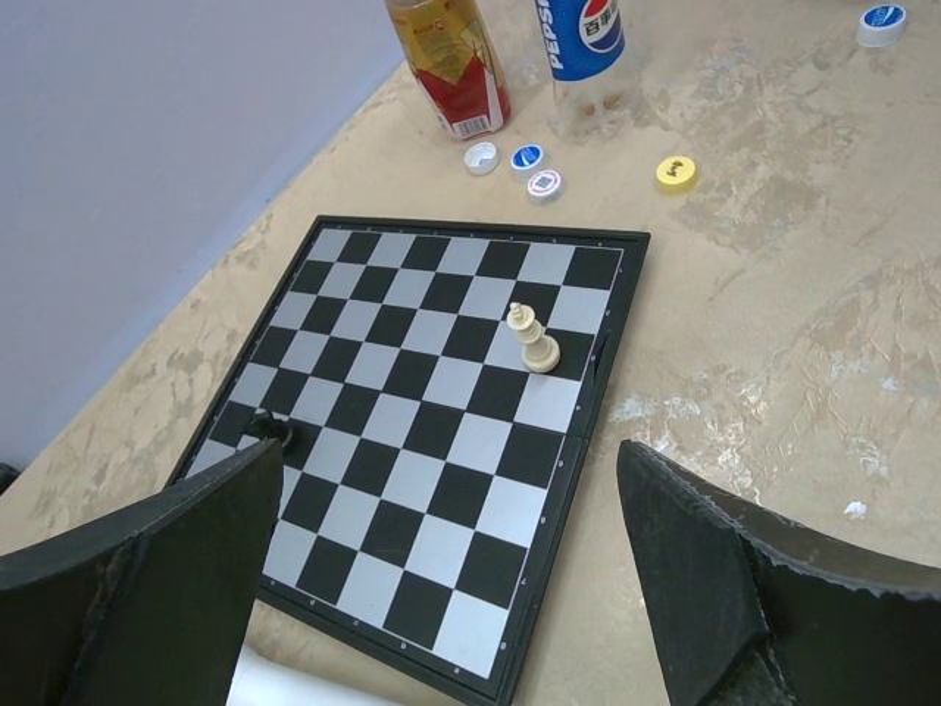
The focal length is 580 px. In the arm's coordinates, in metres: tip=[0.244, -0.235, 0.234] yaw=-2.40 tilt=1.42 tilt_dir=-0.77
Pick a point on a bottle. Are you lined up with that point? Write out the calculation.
Bottle: at (452, 59)
Spot straight below the gripper: (607, 596)
Error right in the picture ~ -0.060 m
Error up in the picture ~ 0.416 m
Picture right, in the arm's axes = (cos(yaw), sin(yaw)) = (cos(-2.40), sin(-2.40)) = (-0.737, -0.675)
Picture up, in the arm's axes = (-sin(yaw), cos(yaw)) = (0.675, -0.737)
Move = error right * picture right + error up * picture up = -0.060 * (-0.737, -0.675) + 0.416 * (0.675, -0.737) = (0.325, -0.266) m
New position = tip + move = (0.244, -0.235) + (0.325, -0.266) = (0.569, -0.501) m
Length of the move = sqrt(0.325**2 + (-0.266)**2) = 0.420 m
Lined up (within 0.02 m)? 0.420 >= 0.02, so no
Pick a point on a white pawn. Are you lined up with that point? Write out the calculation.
White pawn: at (540, 349)
Spot straight below the gripper: (607, 596)
Error right in the picture ~ -0.016 m
Error up in the picture ~ 0.141 m
Picture right, in the arm's axes = (cos(yaw), sin(yaw)) = (cos(-2.40), sin(-2.40)) = (-0.737, -0.675)
Picture up, in the arm's axes = (-sin(yaw), cos(yaw)) = (0.675, -0.737)
Move = error right * picture right + error up * picture up = -0.016 * (-0.737, -0.675) + 0.141 * (0.675, -0.737) = (0.107, -0.093) m
New position = tip + move = (0.244, -0.235) + (0.107, -0.093) = (0.351, -0.328) m
Length of the move = sqrt(0.107**2 + (-0.093)**2) = 0.142 m
Lined up (within 0.02 m)? 0.142 >= 0.02, so no
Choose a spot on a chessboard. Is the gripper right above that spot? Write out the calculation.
Chessboard: at (435, 455)
Spot straight below the gripper: (607, 596)
Error right in the picture ~ -0.097 m
Error up in the picture ~ 0.090 m
Picture right, in the arm's axes = (cos(yaw), sin(yaw)) = (cos(-2.40), sin(-2.40)) = (-0.737, -0.675)
Picture up, in the arm's axes = (-sin(yaw), cos(yaw)) = (0.675, -0.737)
Move = error right * picture right + error up * picture up = -0.097 * (-0.737, -0.675) + 0.090 * (0.675, -0.737) = (0.132, -0.001) m
New position = tip + move = (0.244, -0.235) + (0.132, -0.001) = (0.376, -0.236) m
Length of the move = sqrt(0.132**2 + (-0.001)**2) = 0.132 m
Lined up (within 0.02 m)? 0.132 >= 0.02, so no
